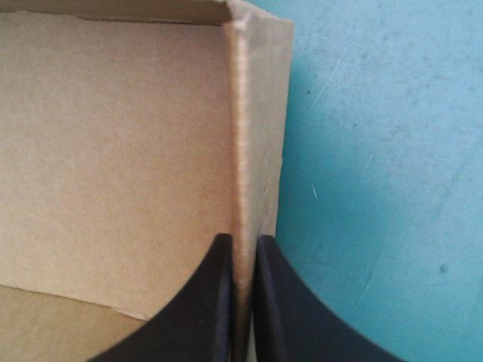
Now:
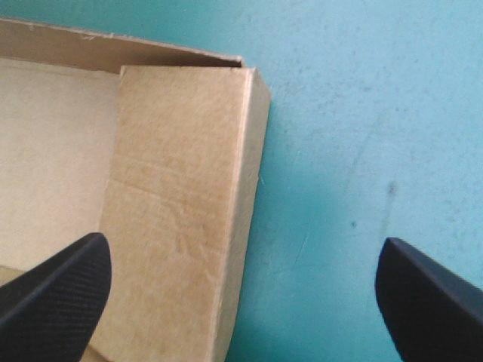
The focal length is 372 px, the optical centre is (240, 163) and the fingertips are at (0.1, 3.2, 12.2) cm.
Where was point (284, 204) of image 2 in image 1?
[342, 231]
